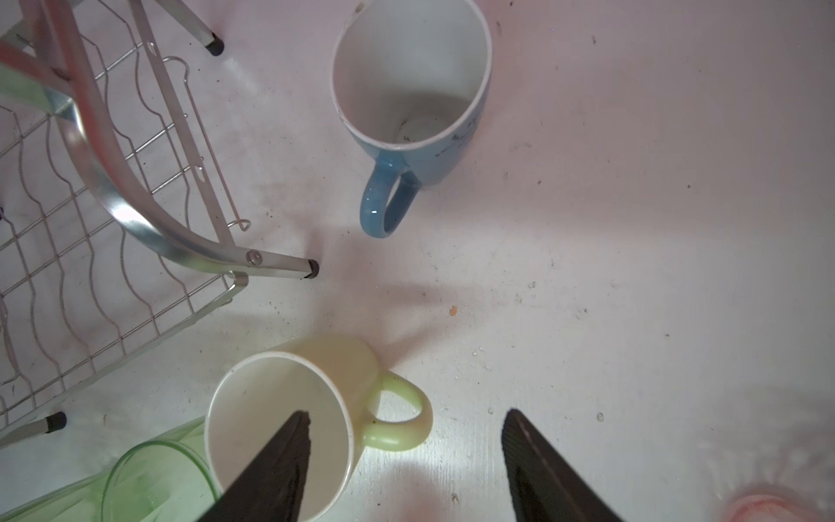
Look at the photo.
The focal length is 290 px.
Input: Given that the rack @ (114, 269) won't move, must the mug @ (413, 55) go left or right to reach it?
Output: left
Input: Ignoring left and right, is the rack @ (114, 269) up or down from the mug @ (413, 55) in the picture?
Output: down
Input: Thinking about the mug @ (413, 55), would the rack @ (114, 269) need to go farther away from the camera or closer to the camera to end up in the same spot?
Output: closer
